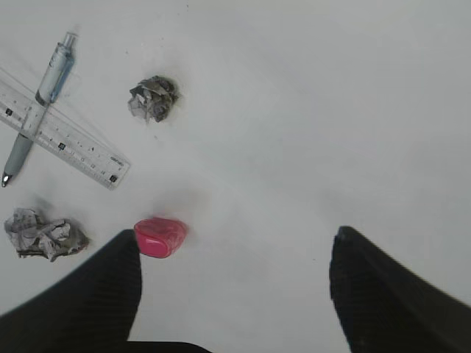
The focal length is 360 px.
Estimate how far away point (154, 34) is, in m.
0.288
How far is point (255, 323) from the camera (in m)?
0.324
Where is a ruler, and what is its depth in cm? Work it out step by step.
Location: (72, 145)
Opposite edges: (48, 150), (66, 122)
Size in pixels = √((66 - 48)² + (150 - 122)²) = 33 px
Real size ≈ 2.9 cm
Depth = focal length × real size / size in pixels = 360 × 2.9 / 33 = 31.6 cm
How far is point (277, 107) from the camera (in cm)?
28.5
